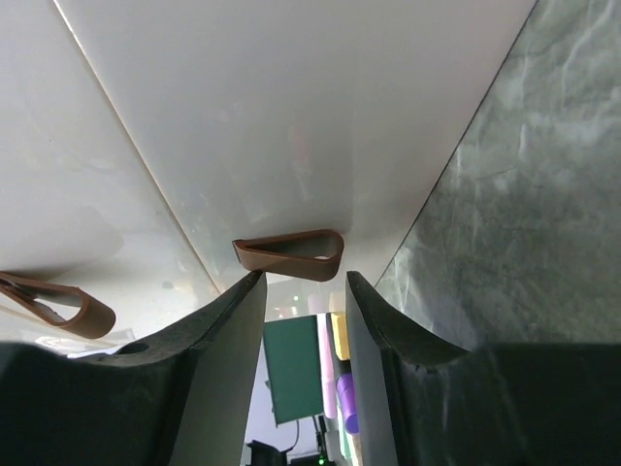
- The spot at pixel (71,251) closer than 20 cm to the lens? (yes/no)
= yes
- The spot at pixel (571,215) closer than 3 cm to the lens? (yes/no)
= no
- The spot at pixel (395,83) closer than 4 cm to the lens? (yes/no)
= no
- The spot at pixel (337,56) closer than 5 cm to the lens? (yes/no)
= no
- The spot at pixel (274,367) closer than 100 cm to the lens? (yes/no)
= yes
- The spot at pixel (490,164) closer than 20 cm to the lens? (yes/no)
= yes
